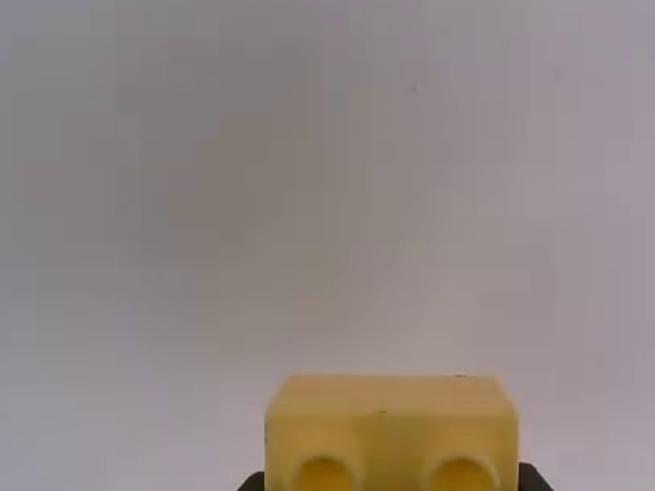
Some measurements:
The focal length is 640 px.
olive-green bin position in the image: not in view
